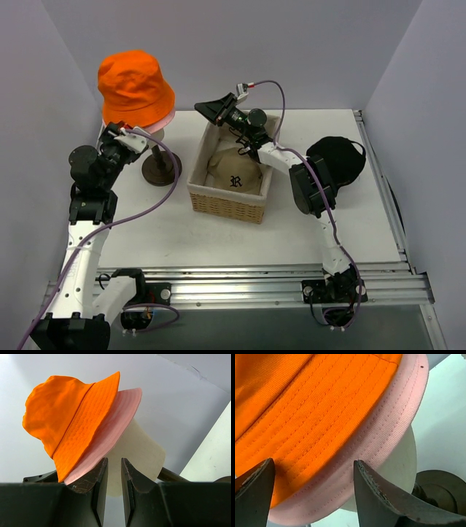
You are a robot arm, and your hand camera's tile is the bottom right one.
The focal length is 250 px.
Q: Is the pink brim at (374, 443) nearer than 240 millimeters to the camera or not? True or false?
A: True.
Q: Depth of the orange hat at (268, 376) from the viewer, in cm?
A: About 13.8 centimeters.
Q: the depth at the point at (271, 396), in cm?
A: About 14.1 centimeters.
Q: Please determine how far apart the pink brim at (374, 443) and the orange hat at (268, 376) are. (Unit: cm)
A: About 7.3 centimeters.
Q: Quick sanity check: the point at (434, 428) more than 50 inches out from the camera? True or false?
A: False.
